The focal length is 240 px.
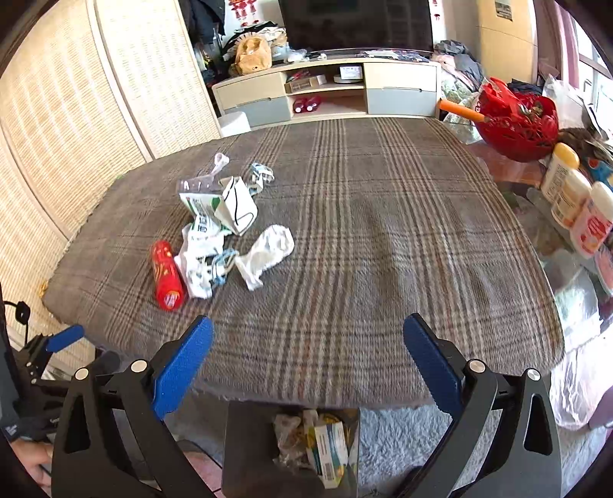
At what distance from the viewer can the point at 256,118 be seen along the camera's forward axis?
140.7 cm

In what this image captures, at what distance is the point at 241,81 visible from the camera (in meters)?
1.20

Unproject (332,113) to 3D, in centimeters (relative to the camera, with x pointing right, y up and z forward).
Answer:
(17.7, 90.5, 134.6)

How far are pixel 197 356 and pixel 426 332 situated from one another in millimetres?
98

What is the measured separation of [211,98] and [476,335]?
1.88m

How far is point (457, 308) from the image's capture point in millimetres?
173

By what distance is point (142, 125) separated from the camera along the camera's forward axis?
63.0cm

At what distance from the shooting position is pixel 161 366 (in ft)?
0.21

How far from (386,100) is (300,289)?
1465 millimetres

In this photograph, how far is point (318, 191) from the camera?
30.9 cm

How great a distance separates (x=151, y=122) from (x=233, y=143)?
0.53 meters

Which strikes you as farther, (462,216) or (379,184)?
(379,184)

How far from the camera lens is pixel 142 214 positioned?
1.248ft

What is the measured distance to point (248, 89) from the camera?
124.6cm

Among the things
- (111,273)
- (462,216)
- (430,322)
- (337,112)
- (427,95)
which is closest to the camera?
(430,322)

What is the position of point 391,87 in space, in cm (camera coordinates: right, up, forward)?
(52.3, 100.2, 110.6)

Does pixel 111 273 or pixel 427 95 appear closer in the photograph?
pixel 111 273

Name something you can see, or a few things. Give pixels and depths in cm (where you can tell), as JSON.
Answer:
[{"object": "dark bin", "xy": [245, 452]}, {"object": "torn green-and-white carton", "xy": [203, 209], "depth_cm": 28.0}, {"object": "plaid blanket", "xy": [383, 238], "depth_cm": 23.5}, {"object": "clear plastic scrap", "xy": [197, 185]}, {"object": "red snack tube", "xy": [166, 277], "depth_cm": 22.3}, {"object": "crumpled white wrapper", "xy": [268, 251], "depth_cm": 23.9}]
